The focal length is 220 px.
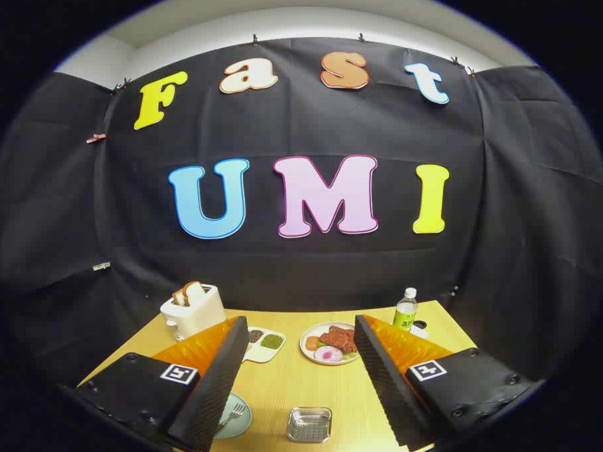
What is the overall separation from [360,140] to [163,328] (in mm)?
1100

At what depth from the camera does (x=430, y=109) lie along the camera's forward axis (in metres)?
0.672

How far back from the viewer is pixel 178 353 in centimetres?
8.0

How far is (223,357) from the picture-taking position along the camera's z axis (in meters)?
0.084

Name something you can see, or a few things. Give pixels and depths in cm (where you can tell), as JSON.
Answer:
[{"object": "white toaster", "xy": [193, 312], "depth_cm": 54.3}, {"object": "pale green plate", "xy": [237, 415]}, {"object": "yellow wooden tabletop", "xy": [297, 385], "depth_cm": 39.6}, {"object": "bottle", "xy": [405, 310], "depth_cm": 47.2}]

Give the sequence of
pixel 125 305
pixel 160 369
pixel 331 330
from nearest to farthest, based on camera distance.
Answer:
pixel 160 369 → pixel 331 330 → pixel 125 305

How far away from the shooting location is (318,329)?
25.00 inches

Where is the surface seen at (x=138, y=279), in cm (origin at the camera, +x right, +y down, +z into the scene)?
(-84.0, 30.4, 86.6)

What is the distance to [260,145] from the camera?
0.729 m

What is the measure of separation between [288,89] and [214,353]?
0.911 meters

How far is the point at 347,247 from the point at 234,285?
483 millimetres

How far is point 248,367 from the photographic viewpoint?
46.7 cm

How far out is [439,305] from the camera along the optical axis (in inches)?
25.95

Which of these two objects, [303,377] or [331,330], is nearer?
[303,377]

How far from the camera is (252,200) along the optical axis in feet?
2.511

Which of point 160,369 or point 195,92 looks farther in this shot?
point 195,92

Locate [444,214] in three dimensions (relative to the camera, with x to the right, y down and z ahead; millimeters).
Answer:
(575, -59, 743)

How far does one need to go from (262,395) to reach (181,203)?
2.632 ft
